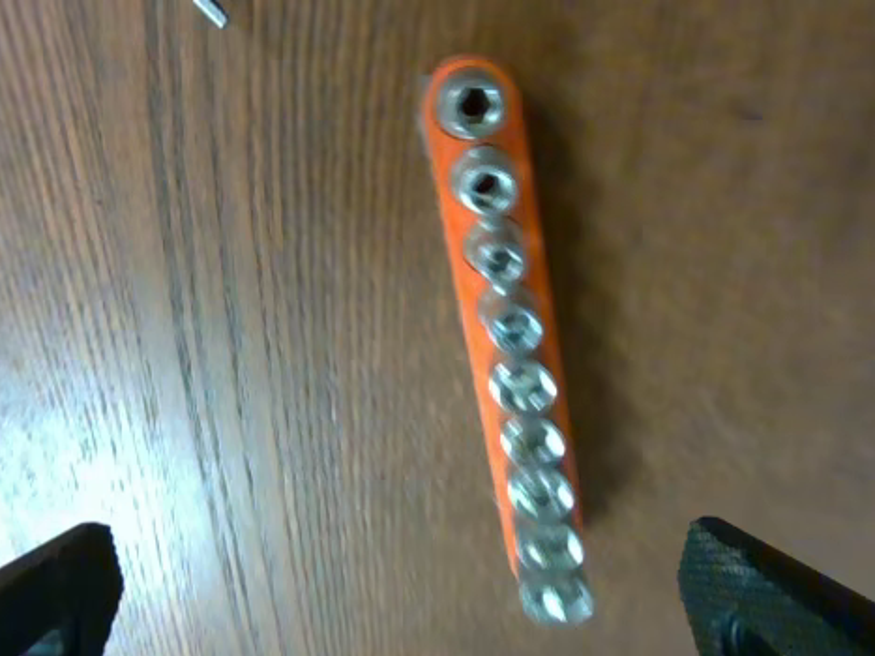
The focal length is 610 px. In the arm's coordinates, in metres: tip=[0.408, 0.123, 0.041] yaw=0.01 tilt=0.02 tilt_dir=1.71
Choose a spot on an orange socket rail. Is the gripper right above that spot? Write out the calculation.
Orange socket rail: pixel (471, 115)
Going straight down, the gripper lands at: (401, 396)
Offset right in the picture ≈ 0.012 m
Offset up in the picture ≈ 0.062 m
Picture right, in the arm's axes = (cos(yaw), sin(yaw)) = (cos(0.01), sin(0.01)) = (1.000, 0.010)
Picture up, in the arm's axes = (-sin(yaw), cos(yaw)) = (-0.010, 1.000)
Move = offset right · picture right + offset up · picture up = 0.012 · (1.000, 0.010) + 0.062 · (-0.010, 1.000) = (0.011, 0.062) m
Goal = tip + move = (0.408, 0.123) + (0.011, 0.062) = (0.419, 0.185) m
Length of the move = √(0.011² + 0.062²) = 0.063 m
Lined up (within 0.02 m)? 0.063 ≥ 0.02, so no
